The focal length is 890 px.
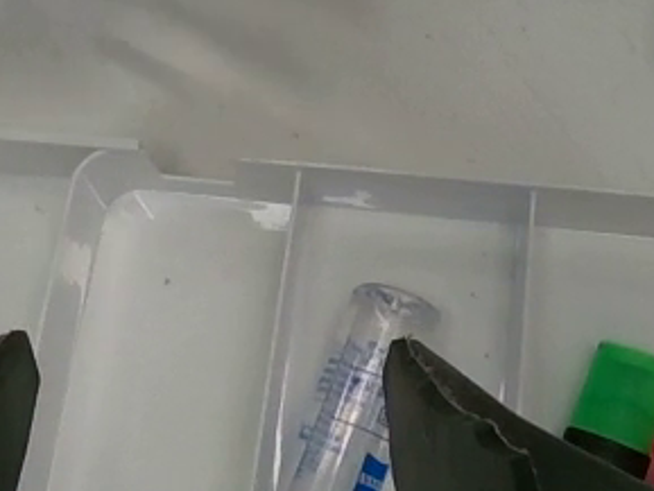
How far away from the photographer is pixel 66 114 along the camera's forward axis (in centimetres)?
36.5

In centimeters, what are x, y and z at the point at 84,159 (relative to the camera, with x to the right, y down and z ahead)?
(-9.1, -3.2, 32.7)

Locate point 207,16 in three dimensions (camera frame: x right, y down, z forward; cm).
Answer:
(-5.2, -9.7, 37.7)

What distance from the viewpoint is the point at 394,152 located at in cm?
35.1

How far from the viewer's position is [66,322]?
330 millimetres

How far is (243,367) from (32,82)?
15.7cm

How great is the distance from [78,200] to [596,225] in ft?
0.618

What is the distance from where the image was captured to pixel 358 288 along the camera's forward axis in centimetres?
31.0

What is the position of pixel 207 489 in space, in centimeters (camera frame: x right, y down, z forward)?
(-4.2, 8.6, 30.8)

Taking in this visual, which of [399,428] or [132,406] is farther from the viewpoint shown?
[132,406]

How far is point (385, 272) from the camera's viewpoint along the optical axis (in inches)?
13.04

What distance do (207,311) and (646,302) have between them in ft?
0.516

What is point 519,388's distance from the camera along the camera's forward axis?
0.306 m

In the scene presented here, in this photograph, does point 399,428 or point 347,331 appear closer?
point 399,428

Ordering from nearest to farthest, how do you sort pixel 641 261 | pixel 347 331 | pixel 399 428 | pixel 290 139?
pixel 399 428 → pixel 347 331 → pixel 641 261 → pixel 290 139

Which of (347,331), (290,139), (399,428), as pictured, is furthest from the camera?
(290,139)

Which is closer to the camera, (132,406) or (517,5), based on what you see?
(132,406)

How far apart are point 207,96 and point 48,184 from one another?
74 mm

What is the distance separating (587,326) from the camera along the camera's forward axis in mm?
320

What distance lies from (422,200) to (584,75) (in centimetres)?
8.8

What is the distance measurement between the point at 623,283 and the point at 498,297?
1.72 inches

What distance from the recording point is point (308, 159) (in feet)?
1.153

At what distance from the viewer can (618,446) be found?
291 mm
